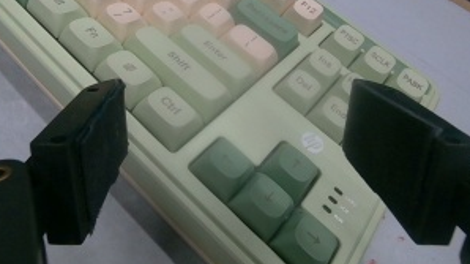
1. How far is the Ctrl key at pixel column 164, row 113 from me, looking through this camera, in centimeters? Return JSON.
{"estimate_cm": 12.8}
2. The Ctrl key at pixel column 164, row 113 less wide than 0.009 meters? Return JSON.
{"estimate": false}
